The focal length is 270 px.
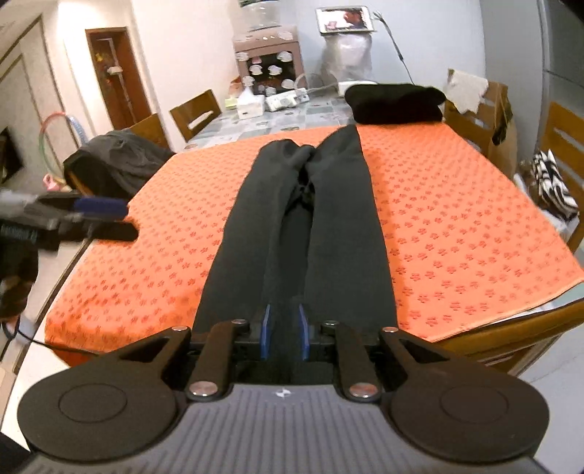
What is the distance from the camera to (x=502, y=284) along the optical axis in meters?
0.219

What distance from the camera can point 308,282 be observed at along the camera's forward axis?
9.84 inches

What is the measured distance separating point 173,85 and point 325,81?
0.793 meters

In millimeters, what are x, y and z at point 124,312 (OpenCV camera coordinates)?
(-196, 81, 284)

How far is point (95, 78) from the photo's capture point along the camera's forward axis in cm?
195.7

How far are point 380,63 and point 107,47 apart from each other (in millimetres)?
3375

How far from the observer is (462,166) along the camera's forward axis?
1.373ft

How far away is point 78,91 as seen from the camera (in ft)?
5.886

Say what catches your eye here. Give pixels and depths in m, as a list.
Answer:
- orange tablecloth (456,219): 0.314 m

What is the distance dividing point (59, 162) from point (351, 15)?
332.6 centimetres

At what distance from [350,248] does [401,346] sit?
20.7 cm

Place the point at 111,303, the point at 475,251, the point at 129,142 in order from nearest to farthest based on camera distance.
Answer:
the point at 475,251 < the point at 111,303 < the point at 129,142

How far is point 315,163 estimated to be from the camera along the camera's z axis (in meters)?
0.420

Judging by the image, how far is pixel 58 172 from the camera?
2382 millimetres

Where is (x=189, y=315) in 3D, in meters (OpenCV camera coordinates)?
(-0.101, 0.074, 0.269)

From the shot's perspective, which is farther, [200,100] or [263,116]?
[200,100]

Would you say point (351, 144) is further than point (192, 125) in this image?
No

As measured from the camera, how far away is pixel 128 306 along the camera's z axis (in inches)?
11.53
